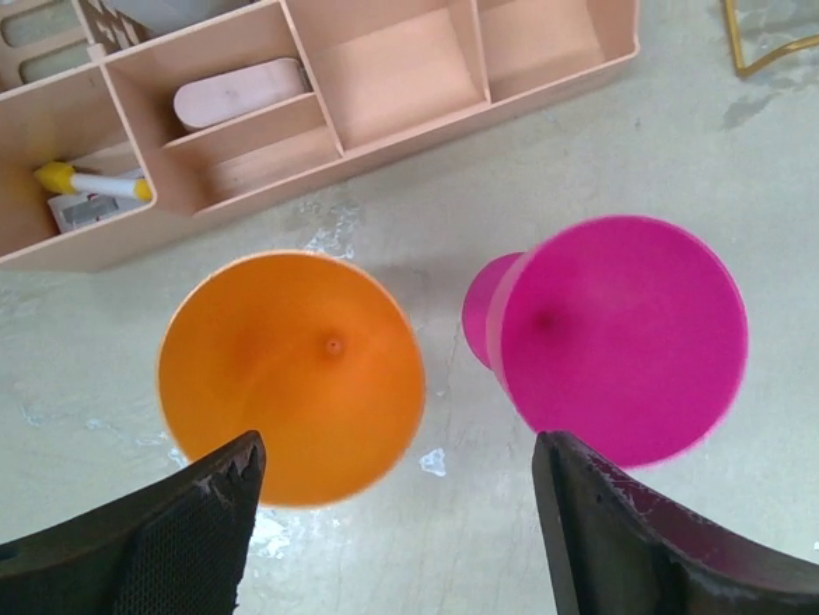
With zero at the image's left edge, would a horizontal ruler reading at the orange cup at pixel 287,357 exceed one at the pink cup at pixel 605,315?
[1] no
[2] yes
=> [1]
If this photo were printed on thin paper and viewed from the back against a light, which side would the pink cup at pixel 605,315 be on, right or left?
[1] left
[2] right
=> [1]
